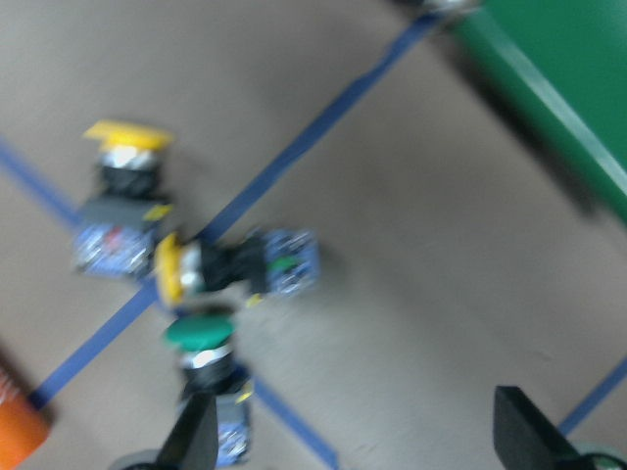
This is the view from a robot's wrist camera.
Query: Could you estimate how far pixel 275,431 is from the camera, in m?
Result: 0.273
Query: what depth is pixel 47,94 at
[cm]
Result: 25.3
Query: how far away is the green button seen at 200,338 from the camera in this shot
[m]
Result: 0.255
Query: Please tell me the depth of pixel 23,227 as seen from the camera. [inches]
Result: 10.1
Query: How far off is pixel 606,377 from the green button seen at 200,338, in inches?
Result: 9.9
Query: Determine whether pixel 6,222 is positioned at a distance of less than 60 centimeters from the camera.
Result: Yes
